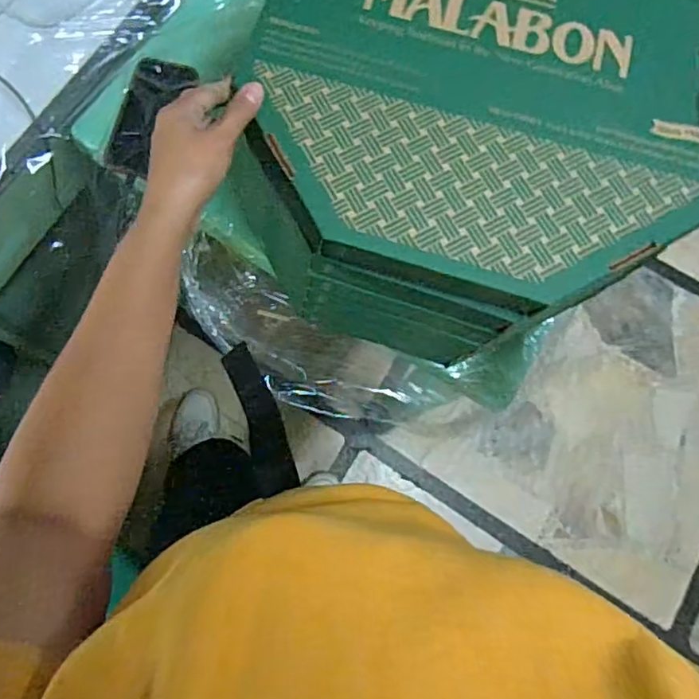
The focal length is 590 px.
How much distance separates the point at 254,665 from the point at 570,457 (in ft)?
4.186

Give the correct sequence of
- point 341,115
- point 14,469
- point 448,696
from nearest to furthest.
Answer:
point 448,696 → point 14,469 → point 341,115

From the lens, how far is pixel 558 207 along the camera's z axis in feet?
1.440

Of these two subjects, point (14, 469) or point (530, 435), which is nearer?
point (14, 469)

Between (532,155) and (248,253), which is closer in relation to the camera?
(532,155)

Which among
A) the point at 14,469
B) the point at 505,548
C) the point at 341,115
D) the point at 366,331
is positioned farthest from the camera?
the point at 505,548

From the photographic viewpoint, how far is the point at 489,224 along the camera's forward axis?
0.430 m

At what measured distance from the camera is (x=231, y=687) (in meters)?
0.201

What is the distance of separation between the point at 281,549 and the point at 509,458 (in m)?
1.175

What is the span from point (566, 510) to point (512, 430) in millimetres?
189

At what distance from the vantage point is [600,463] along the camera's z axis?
1386 mm

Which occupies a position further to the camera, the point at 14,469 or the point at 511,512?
the point at 511,512

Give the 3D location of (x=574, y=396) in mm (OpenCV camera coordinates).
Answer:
(480, 90, 1396)

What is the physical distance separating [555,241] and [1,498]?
0.390 metres

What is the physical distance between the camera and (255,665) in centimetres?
21.0

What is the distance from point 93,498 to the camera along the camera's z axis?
33.6cm

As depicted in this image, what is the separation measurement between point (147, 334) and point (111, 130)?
0.422 meters

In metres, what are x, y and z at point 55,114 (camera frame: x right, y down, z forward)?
(-0.354, -0.283, 0.640)

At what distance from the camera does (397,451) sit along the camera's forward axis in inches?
53.38

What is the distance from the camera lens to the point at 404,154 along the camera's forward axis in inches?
16.86

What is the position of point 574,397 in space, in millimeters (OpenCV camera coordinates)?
(480, 94, 1396)

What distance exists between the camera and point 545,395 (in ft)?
4.515
